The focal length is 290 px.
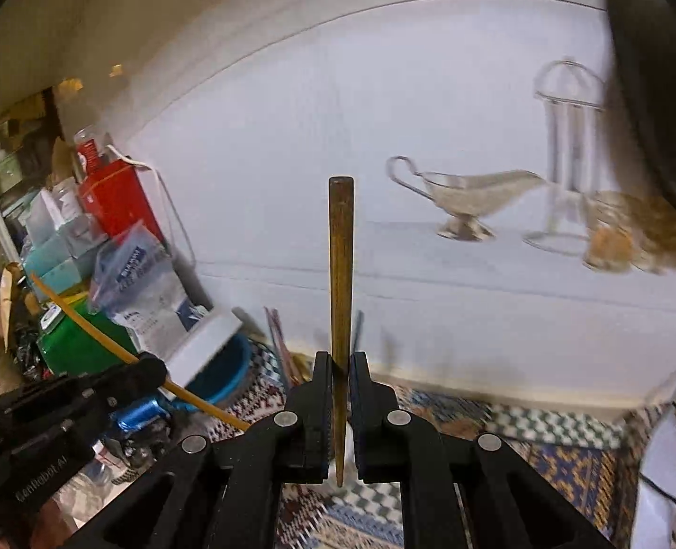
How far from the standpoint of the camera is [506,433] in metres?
0.30

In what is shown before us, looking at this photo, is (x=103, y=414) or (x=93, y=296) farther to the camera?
(x=93, y=296)

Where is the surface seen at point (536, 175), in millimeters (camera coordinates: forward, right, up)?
(182, 156, 80)

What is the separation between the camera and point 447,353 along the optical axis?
13.25 inches

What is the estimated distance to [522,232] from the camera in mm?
214

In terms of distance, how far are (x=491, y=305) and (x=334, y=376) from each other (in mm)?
221

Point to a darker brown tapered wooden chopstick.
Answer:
(341,308)

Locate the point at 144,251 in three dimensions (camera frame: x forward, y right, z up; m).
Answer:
(0.398, -0.311, 0.041)

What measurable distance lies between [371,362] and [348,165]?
281 millimetres

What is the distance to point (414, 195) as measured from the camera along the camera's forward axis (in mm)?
246

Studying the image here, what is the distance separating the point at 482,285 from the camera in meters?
0.26

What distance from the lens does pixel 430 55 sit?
0.17m

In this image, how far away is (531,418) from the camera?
0.954ft

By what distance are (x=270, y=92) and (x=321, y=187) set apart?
0.11 m

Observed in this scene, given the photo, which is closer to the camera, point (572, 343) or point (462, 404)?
point (572, 343)

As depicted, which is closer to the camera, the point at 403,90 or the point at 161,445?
the point at 403,90

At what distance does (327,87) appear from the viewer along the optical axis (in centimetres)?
21.8

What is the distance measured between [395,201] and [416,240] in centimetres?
4.2
